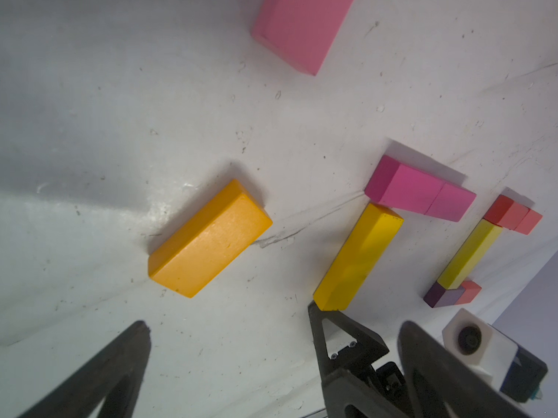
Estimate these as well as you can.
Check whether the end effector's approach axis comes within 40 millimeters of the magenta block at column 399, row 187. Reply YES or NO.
NO.
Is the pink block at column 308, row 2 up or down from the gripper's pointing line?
Up.
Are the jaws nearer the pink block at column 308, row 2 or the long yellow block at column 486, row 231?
The pink block.
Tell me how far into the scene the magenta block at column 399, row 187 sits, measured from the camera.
165 millimeters.
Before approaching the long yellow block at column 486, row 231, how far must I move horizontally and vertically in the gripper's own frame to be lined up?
Right 236 millimeters; down 74 millimeters.
